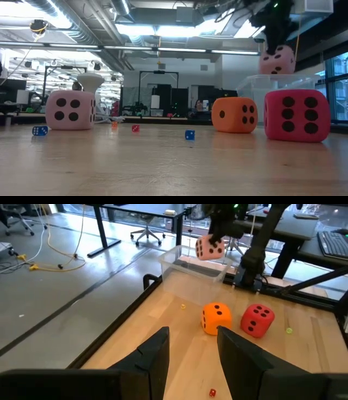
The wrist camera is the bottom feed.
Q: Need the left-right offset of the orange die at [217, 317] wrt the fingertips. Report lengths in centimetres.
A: 11.4 centimetres to the right.
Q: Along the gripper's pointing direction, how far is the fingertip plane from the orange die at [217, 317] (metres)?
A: ~0.391 metres.
